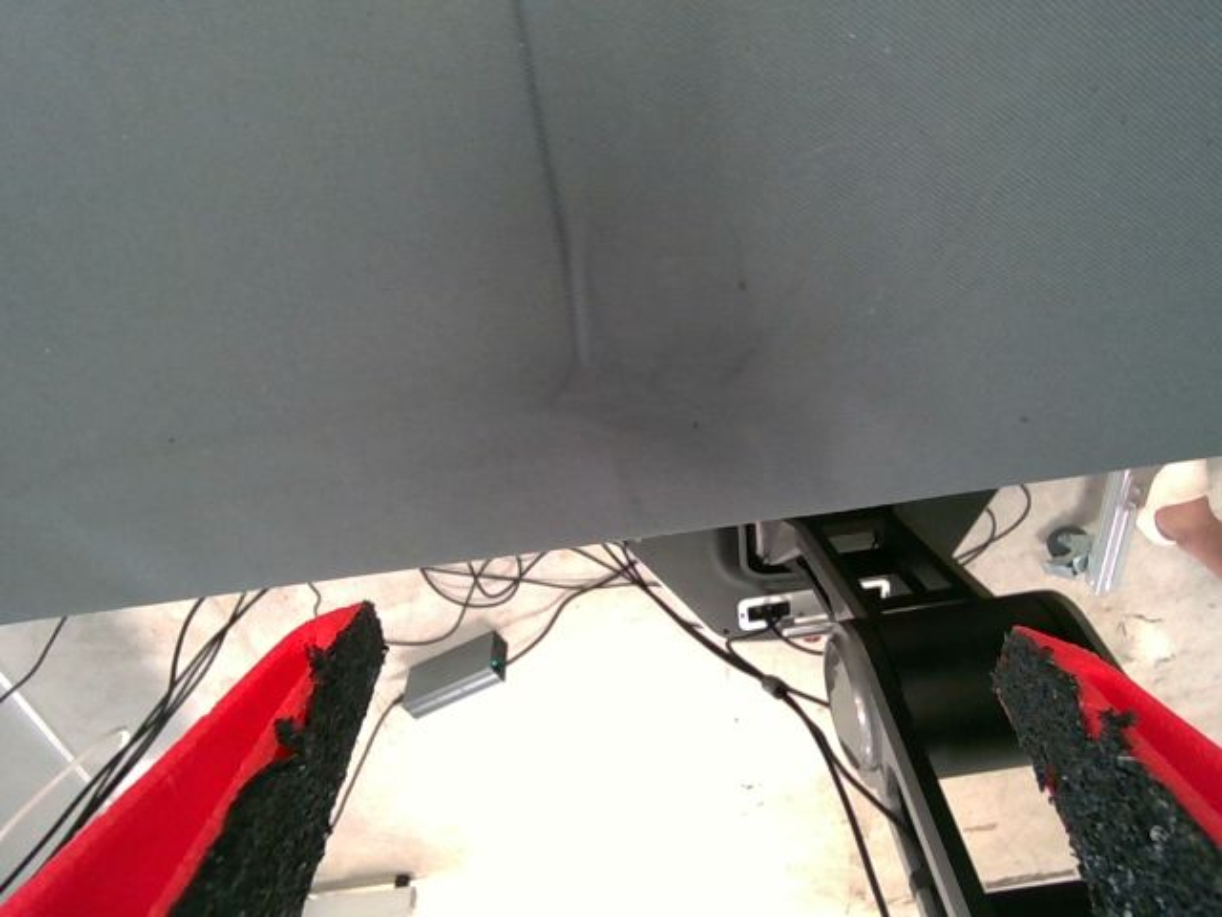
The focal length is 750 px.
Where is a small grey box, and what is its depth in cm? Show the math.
Pixel: (464, 669)
Edges: (403, 696), (505, 652)
Span in the image = sqrt((505 - 403)^2 + (696 - 652)^2) = 111 px
Actual span ≈ 22.0 cm
Depth = focal length * actual span / span in the image = 750 * 22.0 / 111 = 148.6 cm
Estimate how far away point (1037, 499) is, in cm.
138.0
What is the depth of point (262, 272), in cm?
19.5
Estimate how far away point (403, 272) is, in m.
0.20
